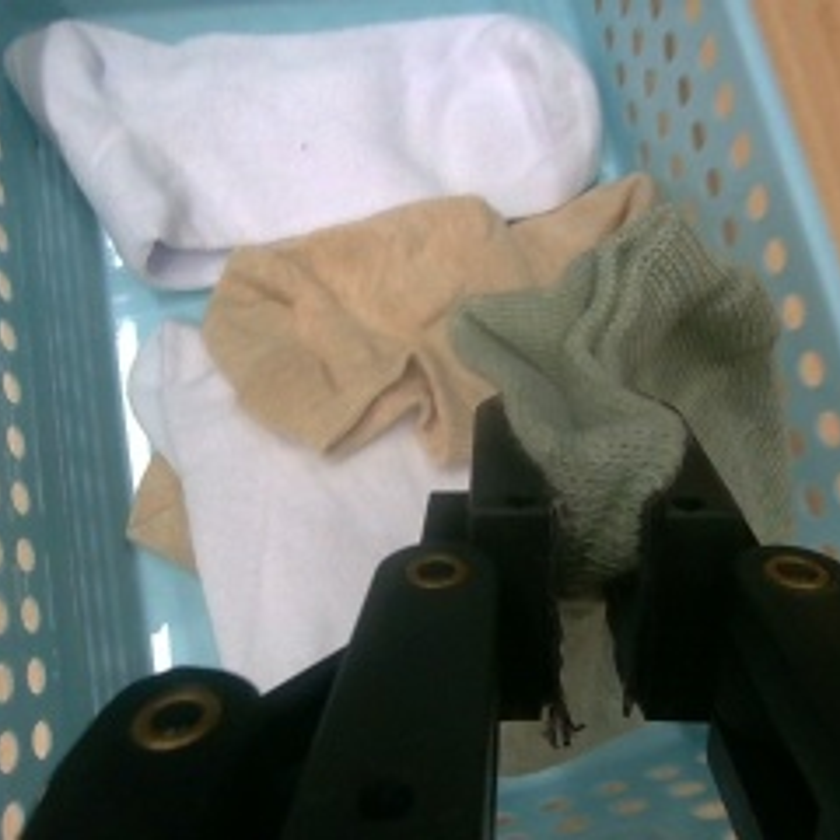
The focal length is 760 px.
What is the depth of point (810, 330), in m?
0.181
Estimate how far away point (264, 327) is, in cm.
21.9
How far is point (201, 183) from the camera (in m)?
0.232
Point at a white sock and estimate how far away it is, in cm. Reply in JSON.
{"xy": [243, 138], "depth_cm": 23.9}
